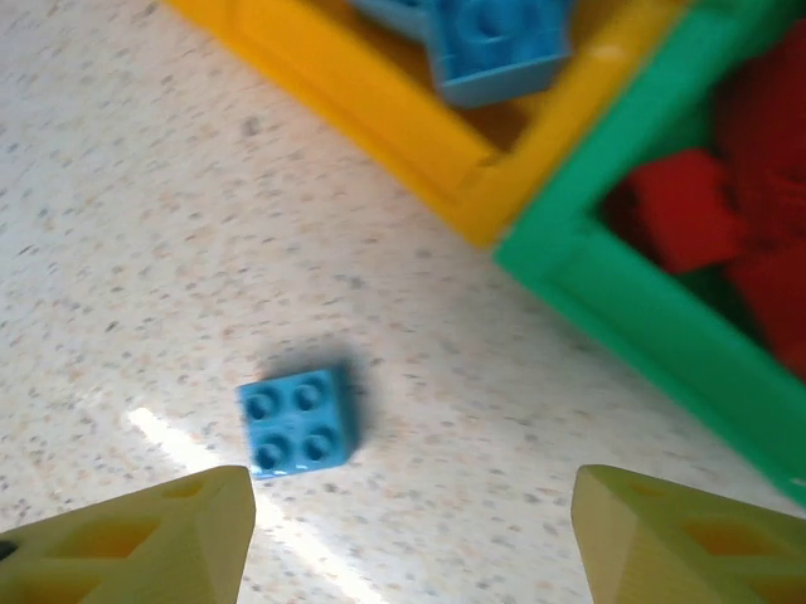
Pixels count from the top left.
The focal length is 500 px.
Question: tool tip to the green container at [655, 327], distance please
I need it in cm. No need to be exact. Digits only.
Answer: 8

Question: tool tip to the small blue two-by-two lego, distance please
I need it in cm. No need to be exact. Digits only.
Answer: 8

